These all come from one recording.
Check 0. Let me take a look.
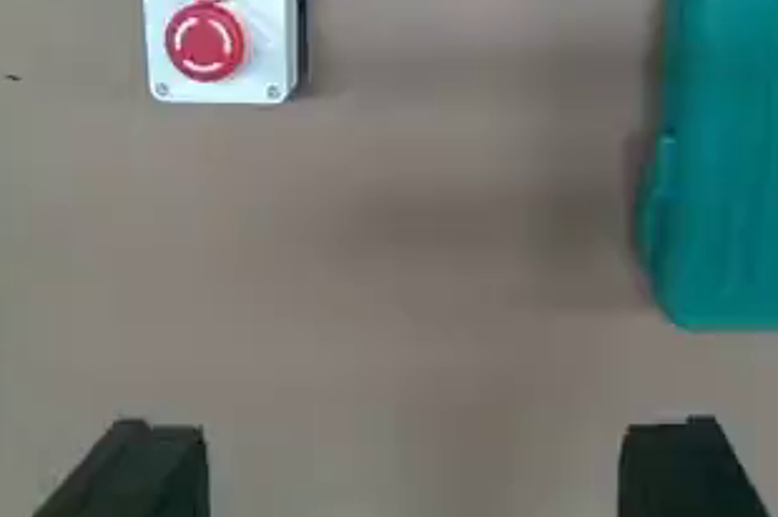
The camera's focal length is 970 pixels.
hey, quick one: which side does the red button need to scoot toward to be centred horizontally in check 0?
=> right
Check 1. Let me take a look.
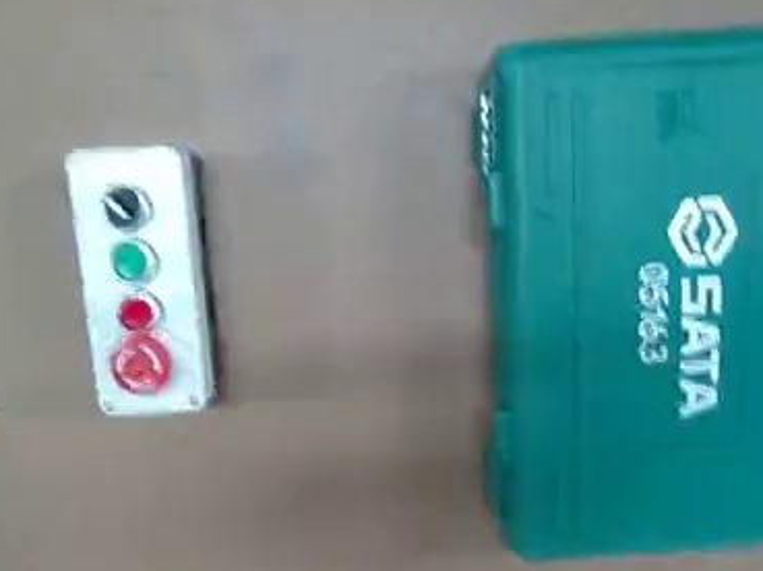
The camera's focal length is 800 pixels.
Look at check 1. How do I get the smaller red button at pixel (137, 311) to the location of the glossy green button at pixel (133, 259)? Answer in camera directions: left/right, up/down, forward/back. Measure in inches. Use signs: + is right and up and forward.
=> [0.0, 1.3, -0.3]
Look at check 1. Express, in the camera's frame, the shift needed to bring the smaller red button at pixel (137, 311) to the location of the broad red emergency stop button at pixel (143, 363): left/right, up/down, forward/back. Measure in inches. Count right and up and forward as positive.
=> [0.2, -1.3, 0.0]
